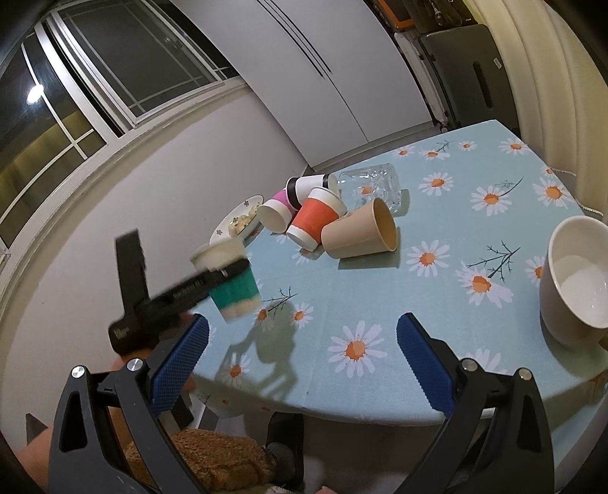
Q1. how far apart the point at x=459, y=236 and the pink cup at x=276, y=213
A1. 332 millimetres

Q2. Tell me which of the pink cup at x=276, y=213 and the daisy tablecloth at x=437, y=304 is more distant from the lens.
A2. the pink cup

Q3. Compared with the orange cup at x=315, y=220, is the tan cup at x=361, y=232 closer to the camera?
A3. yes

Q4. i need the depth for the point at x=209, y=144
A4. 1025 millimetres

